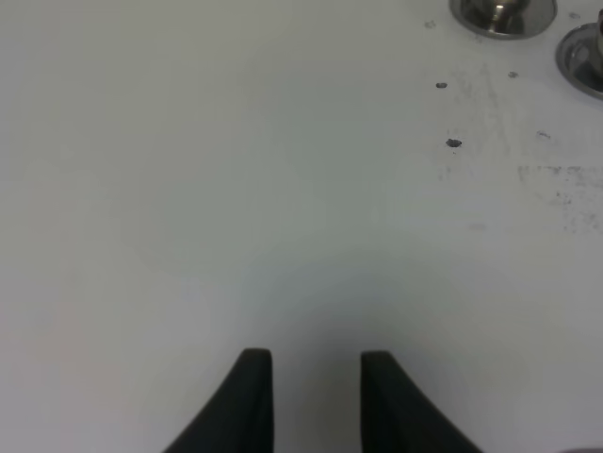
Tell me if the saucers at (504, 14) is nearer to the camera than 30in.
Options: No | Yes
Yes
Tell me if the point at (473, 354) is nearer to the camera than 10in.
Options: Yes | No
No
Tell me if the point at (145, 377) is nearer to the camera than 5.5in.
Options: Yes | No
No
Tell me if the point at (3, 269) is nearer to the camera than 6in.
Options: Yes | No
No
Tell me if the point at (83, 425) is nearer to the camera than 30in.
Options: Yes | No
Yes
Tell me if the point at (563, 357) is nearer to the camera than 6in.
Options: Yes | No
No
